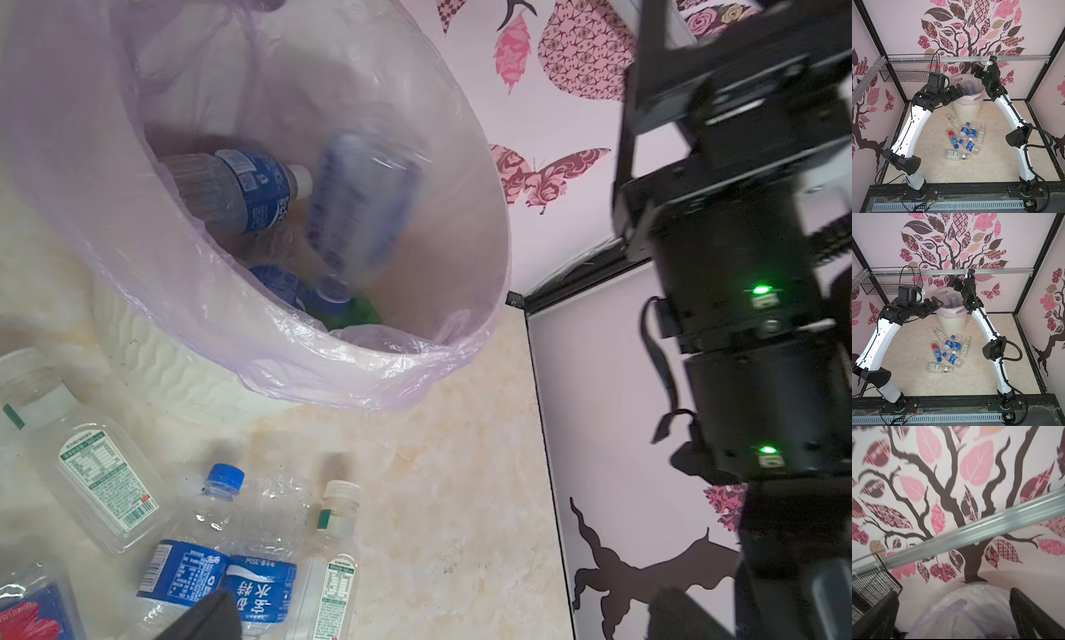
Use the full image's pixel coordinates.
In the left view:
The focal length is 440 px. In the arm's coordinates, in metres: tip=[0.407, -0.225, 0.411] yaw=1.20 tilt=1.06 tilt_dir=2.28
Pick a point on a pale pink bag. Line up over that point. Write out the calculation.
Pale pink bag: pixel (281, 348)
Going straight down, the gripper lands at: (138, 589)
Error right in the image ≈ -0.003 m
Error up in the image ≈ 0.101 m
Image right, in the arm's axes = (cos(yaw), sin(yaw)) = (cos(1.20), sin(1.20)) = (0.362, 0.932)
Image up, in the arm's axes = (-sin(yaw), cos(yaw)) = (-0.932, 0.362)
Move = error right × image right + error up × image up = -0.003 × (0.362, 0.932) + 0.101 × (-0.932, 0.362) = (-0.095, 0.034) m
Goal = tip + move = (0.407, -0.225) + (-0.095, 0.034) = (0.312, -0.191) m
Distance to move = √((-0.095)² + 0.034²) = 0.101 m
Lined up to begin with (within 0.02 m)? 0.101 ≥ 0.02, so no
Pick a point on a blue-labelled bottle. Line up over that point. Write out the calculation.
Blue-labelled bottle: pixel (241, 191)
Going straight down, the gripper lands at: (138, 589)
Error right in the image ≈ -0.010 m (as if seen from straight overhead; perspective puts the point's pixel right of the landing spot)
Error up in the image ≈ 0.278 m
Image right, in the arm's axes = (cos(yaw), sin(yaw)) = (cos(1.20), sin(1.20)) = (0.362, 0.932)
Image up, in the arm's axes = (-sin(yaw), cos(yaw)) = (-0.932, 0.362)
Move = error right × image right + error up × image up = -0.010 × (0.362, 0.932) + 0.278 × (-0.932, 0.362) = (-0.263, 0.091) m
Goal = tip + move = (0.407, -0.225) + (-0.263, 0.091) = (0.144, -0.134) m
Distance to move = √((-0.263)² + 0.091²) = 0.278 m
Lined up to begin with (within 0.02 m)? 0.278 ≥ 0.02, so no
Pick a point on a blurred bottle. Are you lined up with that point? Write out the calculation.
Blurred bottle: pixel (358, 205)
Going straight down, the gripper lands at: (138, 589)
Error right in the image ≈ 0.095 m
Error up in the image ≈ 0.324 m
Image right, in the arm's axes = (cos(yaw), sin(yaw)) = (cos(1.20), sin(1.20)) = (0.362, 0.932)
Image up, in the arm's axes = (-sin(yaw), cos(yaw)) = (-0.932, 0.362)
Move = error right × image right + error up × image up = 0.095 × (0.362, 0.932) + 0.324 × (-0.932, 0.362) = (-0.268, 0.206) m
Goal = tip + move = (0.407, -0.225) + (-0.268, 0.206) = (0.139, -0.019) m
Distance to move = √((-0.268)² + 0.206²) = 0.338 m
Lined up (within 0.02 m)? 0.338 ≥ 0.02, so no
